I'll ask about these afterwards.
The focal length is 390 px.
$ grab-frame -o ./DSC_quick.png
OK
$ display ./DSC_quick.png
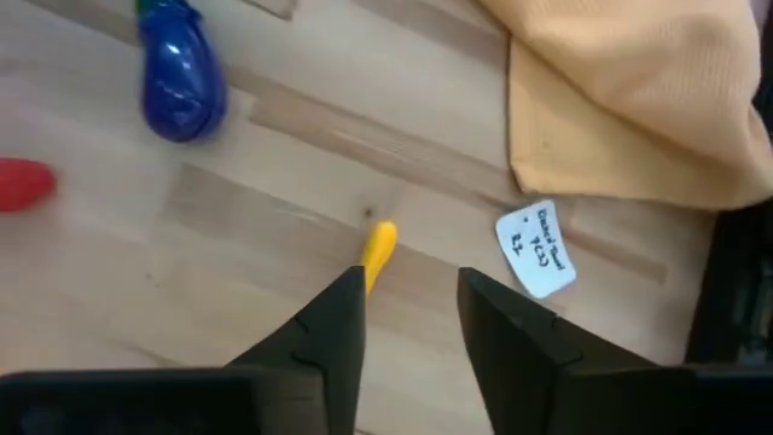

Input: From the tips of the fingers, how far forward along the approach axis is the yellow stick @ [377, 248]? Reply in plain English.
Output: Projected onto the approach axis, the distance from the fingertips to the yellow stick @ [377, 248] comes to 78 mm.
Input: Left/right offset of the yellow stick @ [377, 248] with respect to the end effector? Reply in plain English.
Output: Lining my fingers up with the yellow stick @ [377, 248] takes a sideways move of 14 mm to the left.
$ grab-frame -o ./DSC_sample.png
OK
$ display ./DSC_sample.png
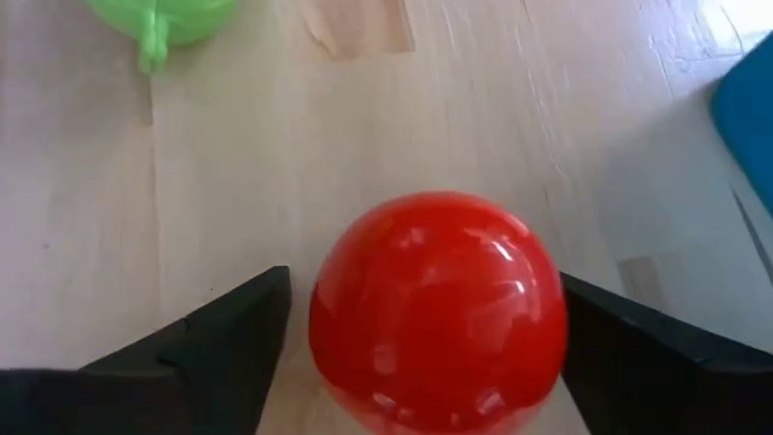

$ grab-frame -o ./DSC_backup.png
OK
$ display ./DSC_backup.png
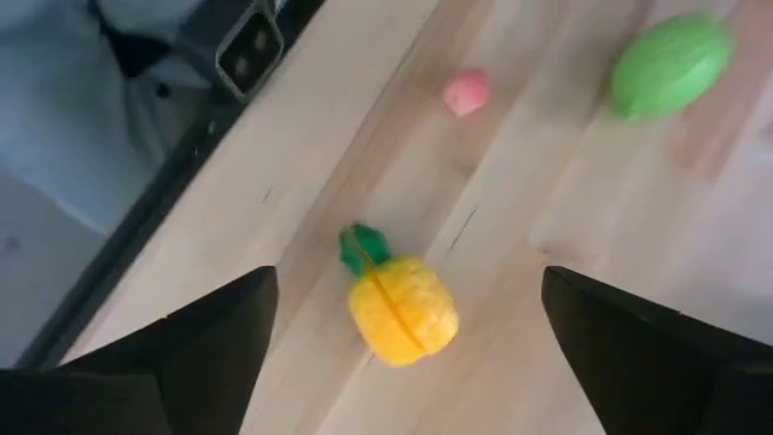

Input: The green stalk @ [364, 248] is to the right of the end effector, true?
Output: No
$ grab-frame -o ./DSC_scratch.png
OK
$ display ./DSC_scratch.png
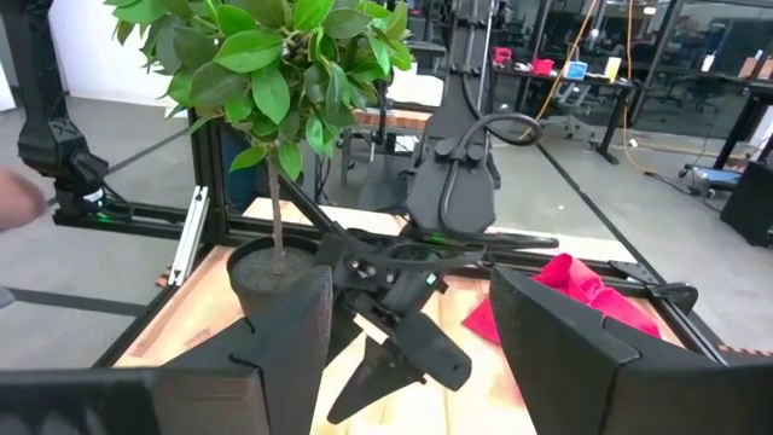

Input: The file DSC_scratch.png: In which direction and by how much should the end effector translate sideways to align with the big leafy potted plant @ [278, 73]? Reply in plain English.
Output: With respect to the gripper tips, the lateral displacement of the big leafy potted plant @ [278, 73] is 84 mm to the left.
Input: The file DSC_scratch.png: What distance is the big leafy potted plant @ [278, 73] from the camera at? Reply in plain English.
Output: The camera sees the big leafy potted plant @ [278, 73] at a depth of 273 mm.
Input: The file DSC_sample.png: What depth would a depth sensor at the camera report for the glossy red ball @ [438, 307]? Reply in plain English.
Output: In camera coordinates, the glossy red ball @ [438, 307] has a depth of 67 mm.
